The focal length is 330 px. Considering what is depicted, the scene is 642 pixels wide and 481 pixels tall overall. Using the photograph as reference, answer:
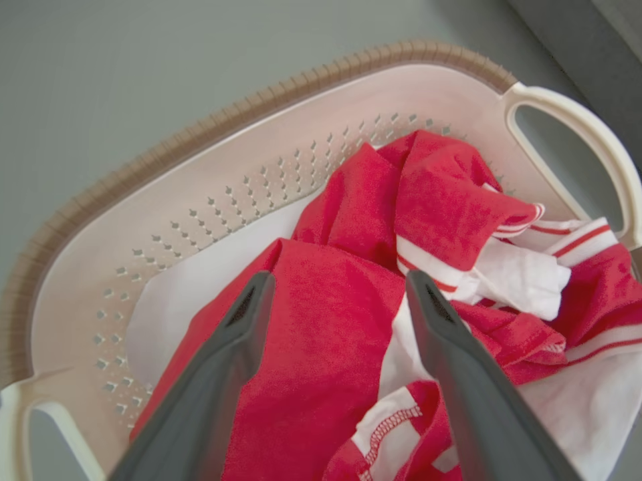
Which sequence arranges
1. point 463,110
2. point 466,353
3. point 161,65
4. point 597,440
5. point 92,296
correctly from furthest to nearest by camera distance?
point 161,65 > point 463,110 > point 92,296 > point 597,440 > point 466,353

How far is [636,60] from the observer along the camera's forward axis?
0.885ft

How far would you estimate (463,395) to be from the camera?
65 millimetres

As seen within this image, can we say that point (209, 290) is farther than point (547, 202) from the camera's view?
Yes

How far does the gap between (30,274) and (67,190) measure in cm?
19.8

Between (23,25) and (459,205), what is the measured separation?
1.541 ft

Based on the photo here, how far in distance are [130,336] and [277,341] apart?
0.108 metres

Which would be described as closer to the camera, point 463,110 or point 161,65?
point 463,110

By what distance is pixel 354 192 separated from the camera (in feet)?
0.645

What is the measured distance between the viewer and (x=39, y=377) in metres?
0.133

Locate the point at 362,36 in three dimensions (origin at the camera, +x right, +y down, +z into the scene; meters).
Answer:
(0.048, -0.230, 0.370)

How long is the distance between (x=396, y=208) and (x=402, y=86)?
0.295 feet

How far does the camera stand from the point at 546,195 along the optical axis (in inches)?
7.84

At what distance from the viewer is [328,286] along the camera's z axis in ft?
0.551

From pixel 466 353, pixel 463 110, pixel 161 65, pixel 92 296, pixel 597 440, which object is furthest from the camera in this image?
pixel 161 65

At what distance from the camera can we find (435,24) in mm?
384

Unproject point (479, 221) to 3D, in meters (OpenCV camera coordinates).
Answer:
(0.079, -0.010, 0.159)

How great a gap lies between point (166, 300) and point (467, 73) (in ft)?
0.804

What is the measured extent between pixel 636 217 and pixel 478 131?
0.341 ft

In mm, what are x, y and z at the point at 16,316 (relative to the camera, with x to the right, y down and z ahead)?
(-128, 32, 134)

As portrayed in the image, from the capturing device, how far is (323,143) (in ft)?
0.759

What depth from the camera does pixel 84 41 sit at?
0.339 meters

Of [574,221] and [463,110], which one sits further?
[463,110]
